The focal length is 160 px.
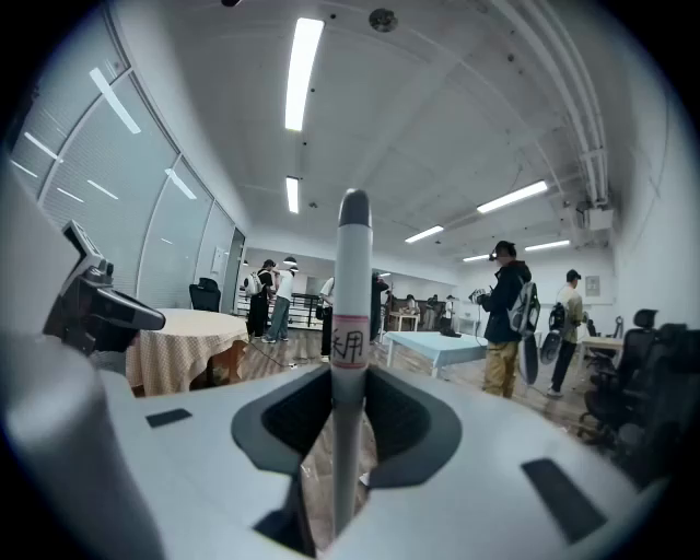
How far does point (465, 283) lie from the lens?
19.312ft

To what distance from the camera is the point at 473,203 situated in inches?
126.63

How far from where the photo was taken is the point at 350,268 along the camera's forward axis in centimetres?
9.9

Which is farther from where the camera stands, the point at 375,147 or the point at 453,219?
the point at 453,219

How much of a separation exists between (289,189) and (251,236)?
2.269 meters

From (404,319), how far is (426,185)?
427.9 cm

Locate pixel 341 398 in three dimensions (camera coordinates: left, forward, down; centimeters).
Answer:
(0.7, 9.5, 7.5)

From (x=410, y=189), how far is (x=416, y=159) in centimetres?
85.9

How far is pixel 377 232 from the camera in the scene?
17.287ft

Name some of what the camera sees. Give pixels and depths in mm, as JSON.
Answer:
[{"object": "handle", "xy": [352, 275], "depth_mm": 98}]

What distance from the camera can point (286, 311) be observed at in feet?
10.281

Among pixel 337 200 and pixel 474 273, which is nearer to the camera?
pixel 337 200

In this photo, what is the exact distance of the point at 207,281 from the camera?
1719mm

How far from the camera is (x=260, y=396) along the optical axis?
6.0 cm

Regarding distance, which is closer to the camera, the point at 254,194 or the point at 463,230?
the point at 254,194

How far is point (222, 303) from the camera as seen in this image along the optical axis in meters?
3.149

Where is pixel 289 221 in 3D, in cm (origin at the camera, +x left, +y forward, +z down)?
(181.1, 440.5, -179.5)

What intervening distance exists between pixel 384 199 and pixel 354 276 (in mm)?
4372
